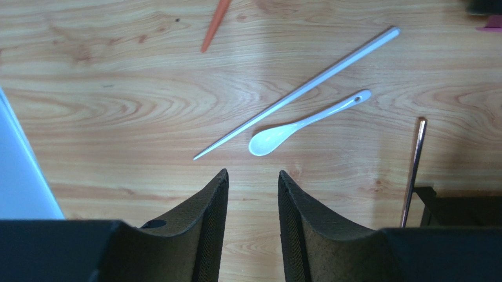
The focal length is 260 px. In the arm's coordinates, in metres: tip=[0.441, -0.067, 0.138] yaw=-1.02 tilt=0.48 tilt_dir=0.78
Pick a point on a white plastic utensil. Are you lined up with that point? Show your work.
White plastic utensil: at (265, 141)
Spot straight below the gripper: (268, 116)
Error right in the image ~ -0.001 m
Error up in the image ~ -0.027 m
Image right, in the arm's axes = (cos(yaw), sin(yaw)) = (cos(-1.02), sin(-1.02)) = (0.523, -0.852)
Image up, in the arm's axes = (-sin(yaw), cos(yaw)) = (0.852, 0.523)
Move = error right * image right + error up * image up = -0.001 * (0.523, -0.852) + (-0.027) * (0.852, 0.523) = (-0.024, -0.013) m
Target = tip + move = (0.441, -0.067) + (-0.024, -0.013) = (0.417, -0.080) m
Length of the move = sqrt((-0.024)**2 + (-0.013)**2) = 0.027 m
Lined up (within 0.02 m)? 0.027 >= 0.02, so no
